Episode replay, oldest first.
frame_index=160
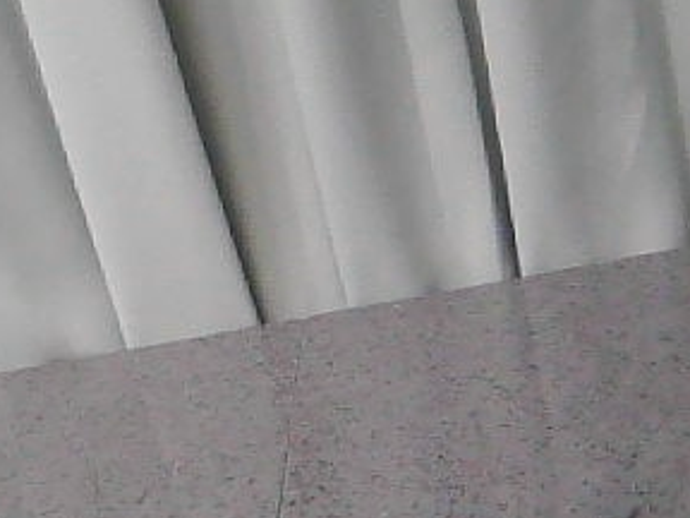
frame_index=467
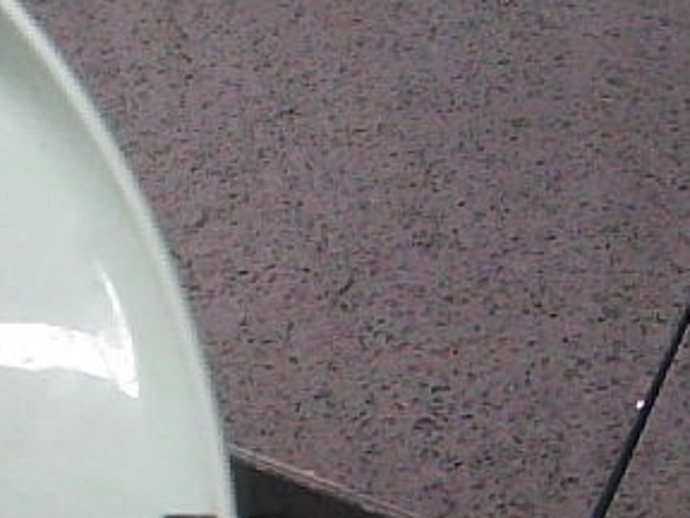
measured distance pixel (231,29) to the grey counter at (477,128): 12.4 cm
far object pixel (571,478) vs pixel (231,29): pixel (231,29)
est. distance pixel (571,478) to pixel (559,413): 1.9 cm
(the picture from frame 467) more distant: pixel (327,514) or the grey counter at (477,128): the grey counter at (477,128)
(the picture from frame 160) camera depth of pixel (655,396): 61.4 cm
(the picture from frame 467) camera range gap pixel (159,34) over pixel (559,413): 16.9 cm
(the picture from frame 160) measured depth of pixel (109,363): 79.7 cm
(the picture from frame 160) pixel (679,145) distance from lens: 78.9 cm
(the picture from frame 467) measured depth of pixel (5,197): 14.3 cm
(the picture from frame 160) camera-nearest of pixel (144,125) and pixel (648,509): pixel (648,509)
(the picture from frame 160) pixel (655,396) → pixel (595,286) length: 14.5 cm
